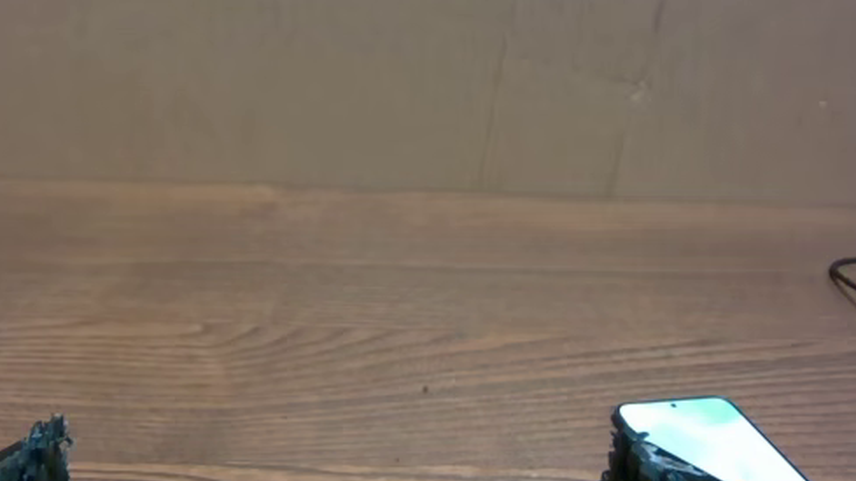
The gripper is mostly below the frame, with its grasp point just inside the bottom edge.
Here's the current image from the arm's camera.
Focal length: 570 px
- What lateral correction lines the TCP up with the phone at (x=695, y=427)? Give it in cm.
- Right by 20.1 cm.
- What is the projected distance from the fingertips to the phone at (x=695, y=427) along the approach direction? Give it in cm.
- 17.8 cm.
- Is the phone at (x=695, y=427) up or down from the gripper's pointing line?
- Down.
